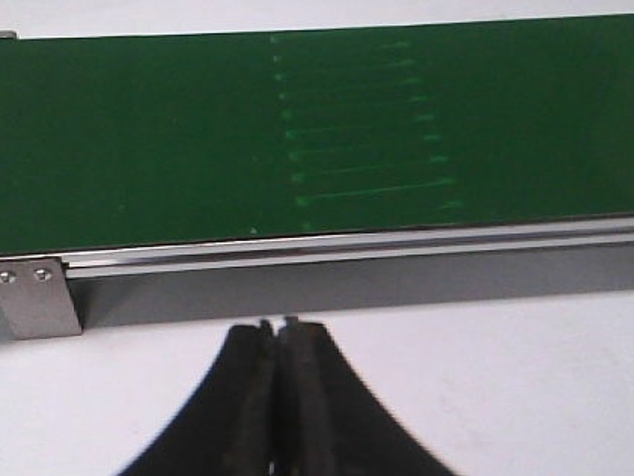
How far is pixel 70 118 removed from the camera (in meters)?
0.376

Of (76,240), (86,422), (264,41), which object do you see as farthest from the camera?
(264,41)

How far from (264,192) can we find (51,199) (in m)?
0.101

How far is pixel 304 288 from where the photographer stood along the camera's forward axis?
1.340 feet

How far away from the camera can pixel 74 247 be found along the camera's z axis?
32.9 centimetres

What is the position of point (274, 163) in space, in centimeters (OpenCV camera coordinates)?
(-2.1, -3.7, 36.9)

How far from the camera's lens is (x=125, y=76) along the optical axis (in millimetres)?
398

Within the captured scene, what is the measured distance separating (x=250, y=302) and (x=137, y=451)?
9.7 centimetres

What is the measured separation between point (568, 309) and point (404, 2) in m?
0.276

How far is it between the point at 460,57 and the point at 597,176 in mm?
104

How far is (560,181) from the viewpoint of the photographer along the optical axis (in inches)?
14.79

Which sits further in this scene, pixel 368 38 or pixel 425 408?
pixel 368 38

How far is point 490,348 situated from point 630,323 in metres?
0.081

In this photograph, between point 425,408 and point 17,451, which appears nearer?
point 17,451

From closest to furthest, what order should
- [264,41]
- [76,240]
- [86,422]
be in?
1. [76,240]
2. [86,422]
3. [264,41]

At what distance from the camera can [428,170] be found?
1.223ft

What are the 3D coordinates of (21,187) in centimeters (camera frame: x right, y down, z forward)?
(-14.2, -2.4, 34.7)

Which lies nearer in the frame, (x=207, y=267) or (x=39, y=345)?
(x=207, y=267)

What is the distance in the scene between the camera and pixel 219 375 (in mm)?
100

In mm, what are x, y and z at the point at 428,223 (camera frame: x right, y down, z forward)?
(53, -7, 353)

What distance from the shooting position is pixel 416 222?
35.3cm

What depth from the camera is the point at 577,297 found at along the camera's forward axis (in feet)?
1.382

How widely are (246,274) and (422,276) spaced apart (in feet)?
0.325
